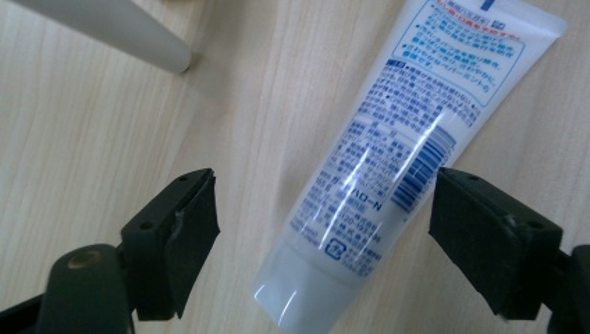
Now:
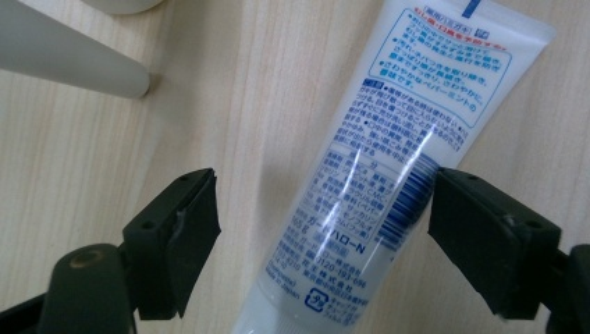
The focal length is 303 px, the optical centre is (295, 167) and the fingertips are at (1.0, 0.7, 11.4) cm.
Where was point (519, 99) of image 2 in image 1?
[531, 87]
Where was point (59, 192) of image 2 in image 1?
[102, 156]
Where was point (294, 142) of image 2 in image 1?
[318, 119]
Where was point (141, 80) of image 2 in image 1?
[182, 55]
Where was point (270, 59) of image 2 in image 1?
[301, 43]
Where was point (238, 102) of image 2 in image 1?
[270, 81]
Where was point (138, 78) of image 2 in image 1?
[180, 53]
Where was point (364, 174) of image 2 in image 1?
[384, 141]
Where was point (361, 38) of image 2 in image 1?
[385, 27]
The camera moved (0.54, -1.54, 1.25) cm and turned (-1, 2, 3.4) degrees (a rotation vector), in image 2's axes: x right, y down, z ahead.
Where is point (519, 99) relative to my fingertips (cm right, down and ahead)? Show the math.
Same point in image 1: (531, 87)
Lens distortion: small
With the camera's turn undone = (531, 87) rotated by (1, -2, -3.4) degrees = (510, 70)
Shift in y = 70 - 99 = -29 px
Pixels from centre = 70 - 167 = -97 px
Depth = (focal length * move down - pixels from centre * move ahead) / shift = (303 * (-1.54) - (-97) * 1.25) / (-29) = (-466.62 - (-121.25)) / (-29) = -345.37 / (-29) = 11.9 cm
Right of the camera = (x - centre x) * depth / focal length = (519 - 295) * 11.9 / 303 = 8.8 cm
Down from the camera = (y - centre y) * depth / focal length = (99 - 167) * 11.9 / 303 = -2.7 cm
Offset = (right, down, depth) - fingertips = (8.8, -2.7, 11.9) - (1.0, 0.7, 11.4) = (7.8, -3.4, 0.5) cm
Between the fingers? no
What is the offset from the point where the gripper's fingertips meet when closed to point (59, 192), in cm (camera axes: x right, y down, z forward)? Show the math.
Same point in image 1: (102, 156)
Lens distortion: small
With the camera's turn undone = (102, 156) rotated by (1, -2, -3.4) degrees = (86, 162)
Shift in y = 162 - 192 = -30 px
Pixels from centre = 162 - 167 = -5 px
Depth = (focal length * move down - pixels from centre * move ahead) / shift = (303 * (-1.54) - (-5) * 1.25) / (-30) = (-466.62 - (-6.25)) / (-30) = -460.37 / (-30) = 15.3 cm
Right of the camera = (x - centre x) * depth / focal length = (59 - 295) * 15.3 / 303 = -11.9 cm
Down from the camera = (y - centre y) * depth / focal length = (192 - 167) * 15.3 / 303 = 1.3 cm
Offset = (right, down, depth) - fingertips = (-11.9, 1.3, 15.3) - (1.0, 0.7, 11.4) = (-12.9, 0.6, 3.9) cm
Between the fingers? no
